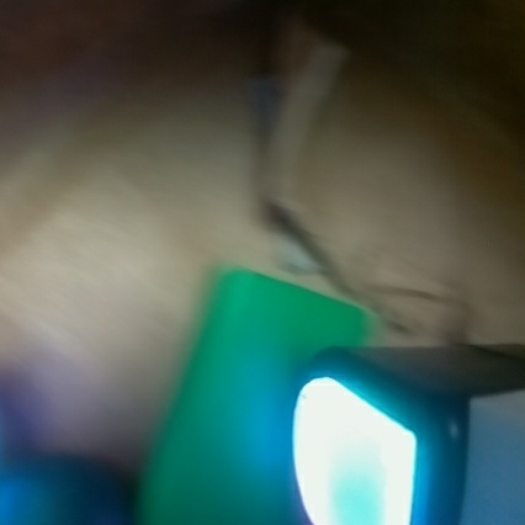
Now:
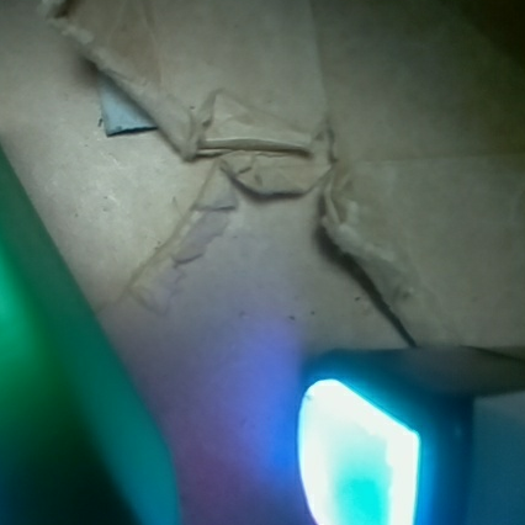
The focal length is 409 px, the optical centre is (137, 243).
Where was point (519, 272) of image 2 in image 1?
out of view
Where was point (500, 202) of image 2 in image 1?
out of view
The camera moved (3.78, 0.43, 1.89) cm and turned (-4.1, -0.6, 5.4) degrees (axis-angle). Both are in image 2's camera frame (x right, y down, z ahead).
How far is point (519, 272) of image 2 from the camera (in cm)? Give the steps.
Same point in image 1: out of view, so can't triangulate
Estimated depth ~ 6.3 cm
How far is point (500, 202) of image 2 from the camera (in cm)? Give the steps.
Same point in image 1: out of view, so can't triangulate
Estimated depth ~ 6.5 cm
